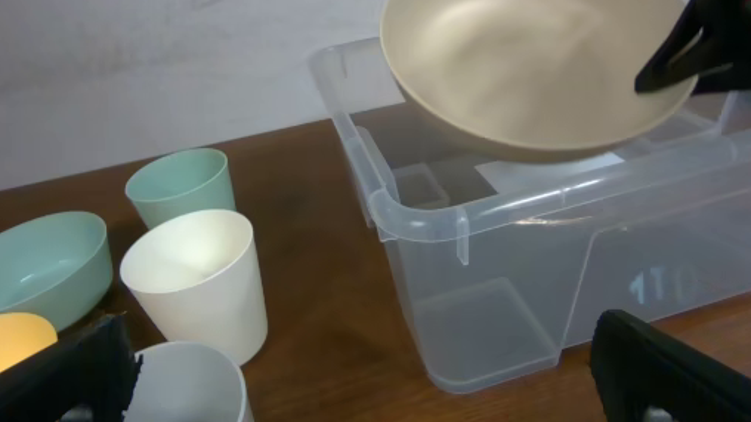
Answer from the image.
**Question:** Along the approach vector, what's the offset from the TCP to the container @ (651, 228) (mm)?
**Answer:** 123 mm or so.

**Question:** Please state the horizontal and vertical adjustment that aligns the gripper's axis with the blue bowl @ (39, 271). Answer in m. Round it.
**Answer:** The gripper should go 0.29 m left and 0.19 m down.

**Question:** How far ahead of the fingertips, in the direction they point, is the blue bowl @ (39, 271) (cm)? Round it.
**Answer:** The blue bowl @ (39, 271) is 26 cm ahead.

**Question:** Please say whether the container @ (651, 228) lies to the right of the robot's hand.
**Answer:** yes

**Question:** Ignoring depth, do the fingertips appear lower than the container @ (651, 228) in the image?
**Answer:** Yes.

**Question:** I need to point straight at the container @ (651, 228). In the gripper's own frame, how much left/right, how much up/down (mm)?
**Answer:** To center the container @ (651, 228) on the tool axis, the gripper moves 137 mm right and 55 mm down.

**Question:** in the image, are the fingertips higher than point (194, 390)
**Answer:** Yes.

